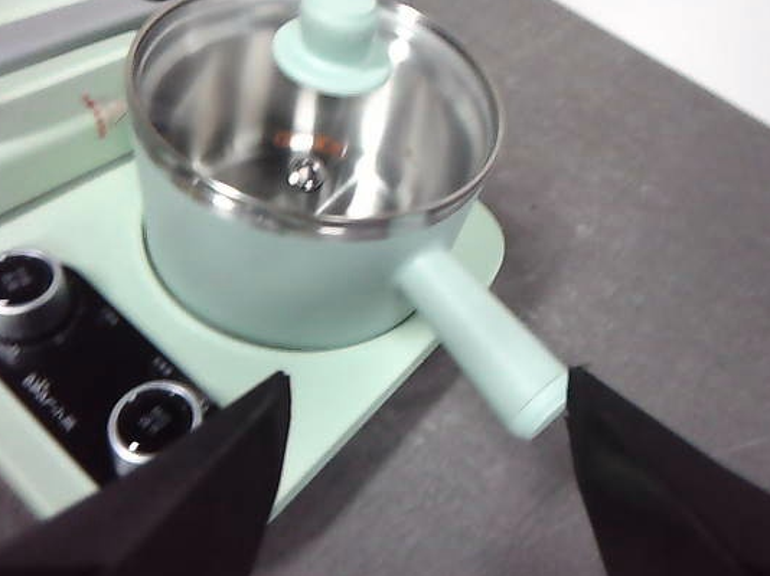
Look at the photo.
To find the lid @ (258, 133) in the image after spotting the knob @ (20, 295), should I look left or right? right
If the knob drifted to the left in the image and the lid didn't move, would the two get closer horizontally? no
If you crop this photo a little at a time from the bottom edge, which of the knob or the lid gets cut off first? the knob
If your eyes travel up the frame, which of the lid or the knob is the final one they meet? the lid
